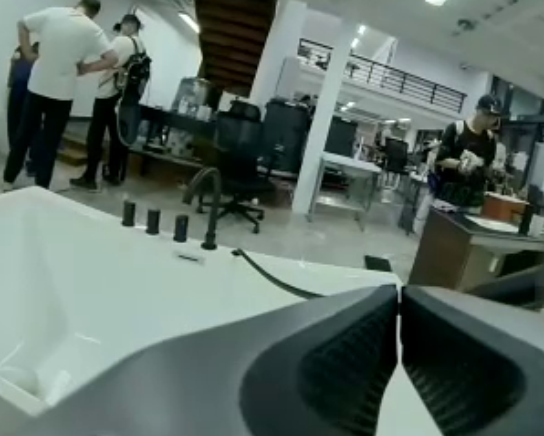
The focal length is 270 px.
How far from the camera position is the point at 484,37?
232.7 cm

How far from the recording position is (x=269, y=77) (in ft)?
12.64

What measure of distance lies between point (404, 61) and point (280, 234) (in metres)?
4.62

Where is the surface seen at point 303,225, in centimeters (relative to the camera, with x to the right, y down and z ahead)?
(34.7, 8.5, 318.2)

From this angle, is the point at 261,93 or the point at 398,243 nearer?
the point at 398,243

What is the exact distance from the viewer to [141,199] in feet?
9.82

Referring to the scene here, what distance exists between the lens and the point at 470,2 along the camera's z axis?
71.91 inches

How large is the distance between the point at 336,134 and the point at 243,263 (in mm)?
3089

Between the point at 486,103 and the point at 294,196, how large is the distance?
8.177ft

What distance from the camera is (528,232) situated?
3.532 ft

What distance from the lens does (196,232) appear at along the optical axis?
2548 mm

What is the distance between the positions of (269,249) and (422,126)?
488.9 cm

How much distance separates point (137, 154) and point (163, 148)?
350 mm

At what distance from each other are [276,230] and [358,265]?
2.970 ft

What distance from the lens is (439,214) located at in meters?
1.40

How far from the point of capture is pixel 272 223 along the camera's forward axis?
3.10 m

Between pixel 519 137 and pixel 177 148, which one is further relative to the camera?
pixel 519 137

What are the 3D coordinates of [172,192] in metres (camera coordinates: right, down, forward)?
(-1.154, -0.264, 3.421)

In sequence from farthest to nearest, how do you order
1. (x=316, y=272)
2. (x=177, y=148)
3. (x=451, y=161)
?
1. (x=177, y=148)
2. (x=451, y=161)
3. (x=316, y=272)

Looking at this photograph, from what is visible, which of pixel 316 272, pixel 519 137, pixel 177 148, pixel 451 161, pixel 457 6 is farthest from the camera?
pixel 519 137

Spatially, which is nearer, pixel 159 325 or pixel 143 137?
pixel 159 325

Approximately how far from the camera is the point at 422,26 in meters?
2.71

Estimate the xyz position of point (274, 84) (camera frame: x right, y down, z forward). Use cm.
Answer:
(-7.0, -218.8, 443.4)
